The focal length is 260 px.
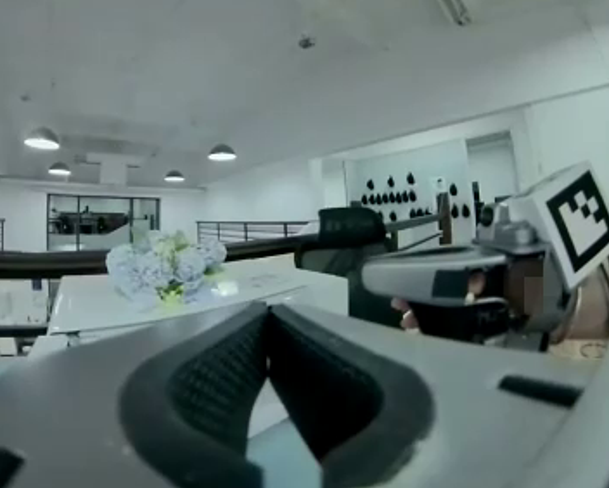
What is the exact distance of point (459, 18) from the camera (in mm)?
2386

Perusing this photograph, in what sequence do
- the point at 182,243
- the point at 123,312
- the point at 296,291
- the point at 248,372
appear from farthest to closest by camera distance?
the point at 296,291
the point at 182,243
the point at 123,312
the point at 248,372

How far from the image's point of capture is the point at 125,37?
2271 millimetres

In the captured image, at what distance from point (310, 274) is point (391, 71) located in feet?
13.59

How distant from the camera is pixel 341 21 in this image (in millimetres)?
2653

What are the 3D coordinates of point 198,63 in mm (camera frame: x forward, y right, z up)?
(3219, -1670, 2803)

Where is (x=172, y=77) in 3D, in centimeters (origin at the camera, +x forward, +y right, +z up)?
(341.4, -223.1, 273.6)

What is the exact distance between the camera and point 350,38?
3150 millimetres

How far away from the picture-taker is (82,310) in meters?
0.26

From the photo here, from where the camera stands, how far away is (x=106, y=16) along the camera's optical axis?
181.9 cm

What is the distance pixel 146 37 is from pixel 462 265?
4.18 meters

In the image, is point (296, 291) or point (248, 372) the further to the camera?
point (296, 291)

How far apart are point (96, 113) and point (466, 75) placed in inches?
256.48

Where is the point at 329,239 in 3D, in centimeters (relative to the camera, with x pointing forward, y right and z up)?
(113.7, 10.8, 1.7)

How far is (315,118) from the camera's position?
4.39m

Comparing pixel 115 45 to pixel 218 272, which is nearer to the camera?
pixel 218 272

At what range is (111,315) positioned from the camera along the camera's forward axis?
26.0 cm

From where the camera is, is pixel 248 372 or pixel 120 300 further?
pixel 120 300

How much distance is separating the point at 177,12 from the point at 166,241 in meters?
3.59

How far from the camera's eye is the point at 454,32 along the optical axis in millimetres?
2651

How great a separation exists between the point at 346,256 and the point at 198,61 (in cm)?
395.1

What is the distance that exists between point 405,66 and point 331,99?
139.4cm

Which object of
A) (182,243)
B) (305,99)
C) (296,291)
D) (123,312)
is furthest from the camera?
(305,99)
